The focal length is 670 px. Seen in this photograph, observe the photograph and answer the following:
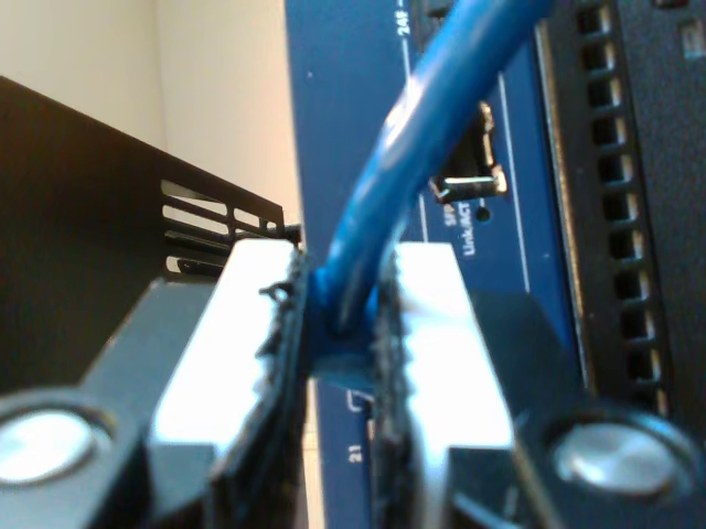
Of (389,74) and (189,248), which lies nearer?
(389,74)

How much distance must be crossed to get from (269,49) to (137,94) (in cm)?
64.4

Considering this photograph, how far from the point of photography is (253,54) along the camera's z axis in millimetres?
3067

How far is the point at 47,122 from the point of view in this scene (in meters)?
0.296

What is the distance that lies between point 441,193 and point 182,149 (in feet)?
10.470

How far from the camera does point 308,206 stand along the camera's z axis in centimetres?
12.2

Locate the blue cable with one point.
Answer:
(441,110)

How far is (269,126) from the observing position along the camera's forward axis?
2.890 m

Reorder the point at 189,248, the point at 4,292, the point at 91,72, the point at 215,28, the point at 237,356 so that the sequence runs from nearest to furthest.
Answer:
the point at 237,356, the point at 4,292, the point at 189,248, the point at 91,72, the point at 215,28

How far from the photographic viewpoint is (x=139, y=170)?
1.215 feet

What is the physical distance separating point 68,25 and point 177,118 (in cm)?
67.2

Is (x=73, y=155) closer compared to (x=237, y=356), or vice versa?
(x=237, y=356)

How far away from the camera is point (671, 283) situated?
0.315ft

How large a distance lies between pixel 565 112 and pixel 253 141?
116.58 inches

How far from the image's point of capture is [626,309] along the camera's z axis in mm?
97

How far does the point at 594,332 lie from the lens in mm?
98

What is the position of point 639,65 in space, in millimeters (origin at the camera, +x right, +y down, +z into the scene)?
(41, -29, 101)

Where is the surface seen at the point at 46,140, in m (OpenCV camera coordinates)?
(-0.136, -0.053, 0.294)
